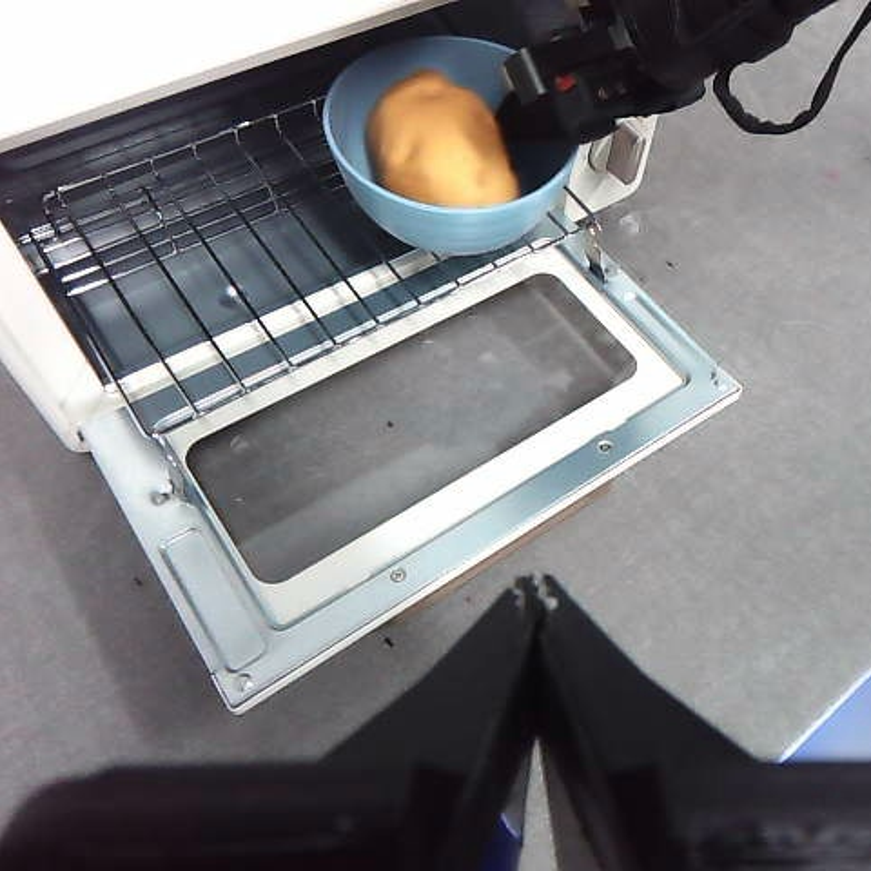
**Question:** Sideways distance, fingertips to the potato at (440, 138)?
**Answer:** 4.5 cm left

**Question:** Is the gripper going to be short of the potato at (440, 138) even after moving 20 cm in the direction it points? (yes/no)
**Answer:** Yes

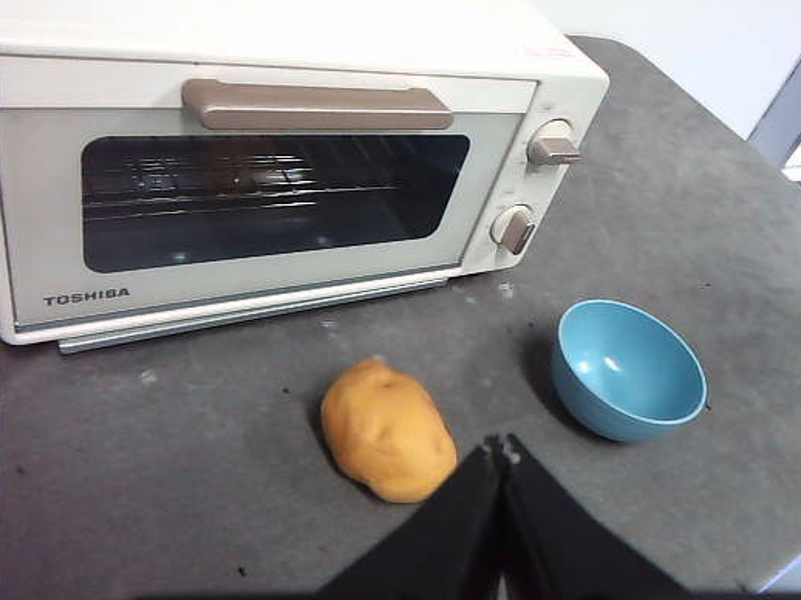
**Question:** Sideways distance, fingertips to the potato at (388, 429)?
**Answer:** 6.4 cm left

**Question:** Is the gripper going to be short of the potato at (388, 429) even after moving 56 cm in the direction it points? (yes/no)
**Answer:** No

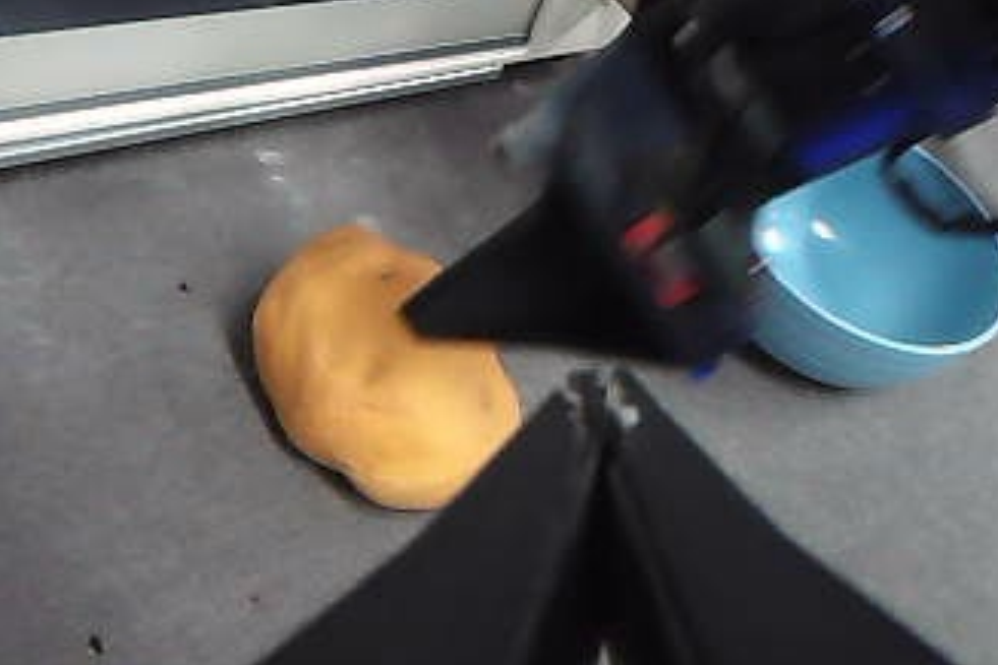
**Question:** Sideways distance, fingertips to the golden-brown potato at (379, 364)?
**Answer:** 6.4 cm left

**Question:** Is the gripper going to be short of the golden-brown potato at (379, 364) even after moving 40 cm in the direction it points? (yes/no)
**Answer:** No

